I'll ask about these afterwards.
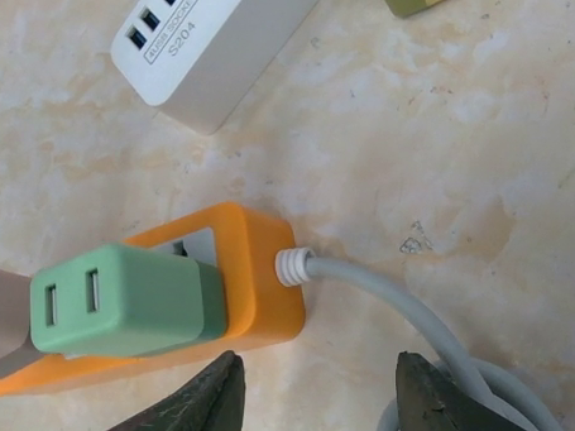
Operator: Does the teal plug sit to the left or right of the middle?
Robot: left
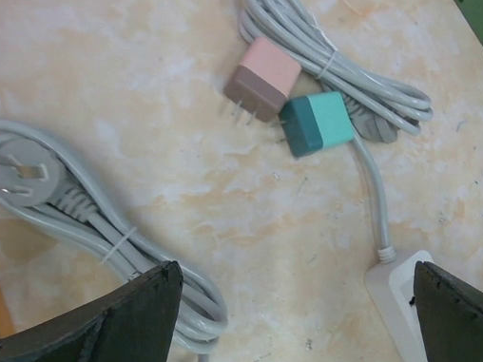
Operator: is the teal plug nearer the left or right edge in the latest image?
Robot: right
